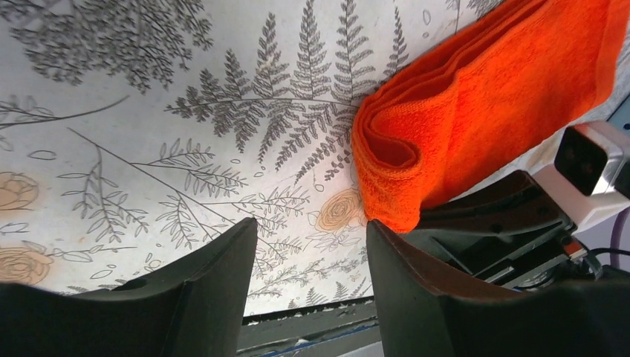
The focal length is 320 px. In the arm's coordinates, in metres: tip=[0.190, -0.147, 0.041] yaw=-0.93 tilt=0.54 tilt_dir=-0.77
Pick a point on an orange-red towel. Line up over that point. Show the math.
Orange-red towel: pixel (517, 74)
Spot straight below the gripper: (275, 174)
Gap right in the picture ≈ 0.166 m
Gap up in the picture ≈ 0.023 m
Picture right, in the arm's axes = (cos(yaw), sin(yaw)) = (cos(-0.93), sin(-0.93)) = (0.598, -0.802)
Picture up, in the arm's axes = (-sin(yaw), cos(yaw)) = (0.802, 0.598)
Move = gap right · picture right + gap up · picture up = 0.166 · (0.598, -0.802) + 0.023 · (0.802, 0.598) = (0.118, -0.119) m
New position = tip + move = (0.190, -0.147) + (0.118, -0.119) = (0.308, -0.266) m
Distance to move = √(0.118² + (-0.119)²) = 0.168 m
Already lined up (within 0.02 m)? 0.168 ≥ 0.02, so no
